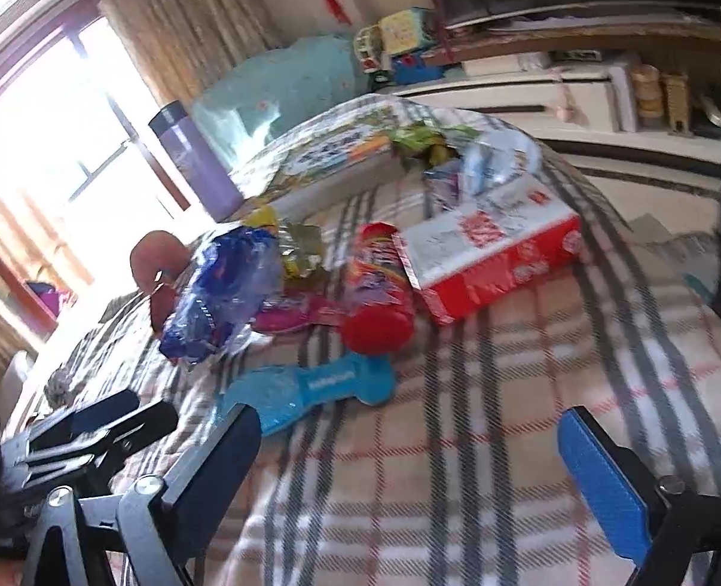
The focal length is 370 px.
In the comparison between pixel (702, 254) and pixel (192, 51), the closer to the camera is pixel (702, 254).
Comparing pixel (587, 514) with pixel (709, 192), the nearer to the camera is pixel (587, 514).
The distance of pixel (587, 514) from pixel (709, 192) is about 110.6 centimeters.
The range from the camera to pixel (381, 490) is 13.8 centimeters.
Of the two, pixel (653, 353) and pixel (298, 66), the one nearest the camera is pixel (653, 353).
A straight line from pixel (192, 51) to pixel (298, 66) would be 95.7 centimeters long.
